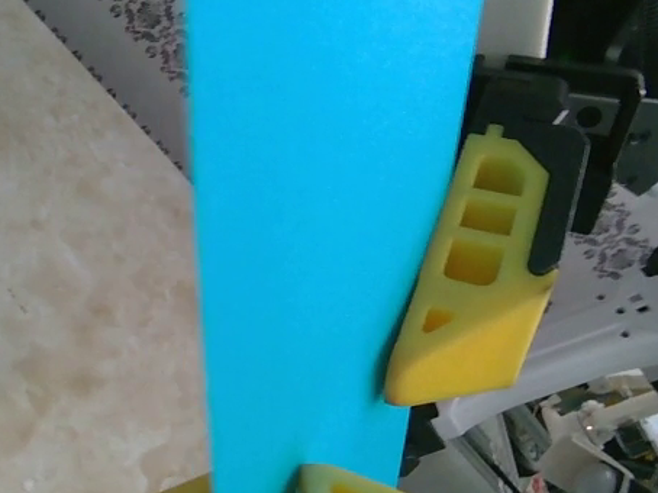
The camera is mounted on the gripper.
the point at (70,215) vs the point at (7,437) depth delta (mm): 154
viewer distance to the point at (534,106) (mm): 143
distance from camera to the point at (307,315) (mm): 76
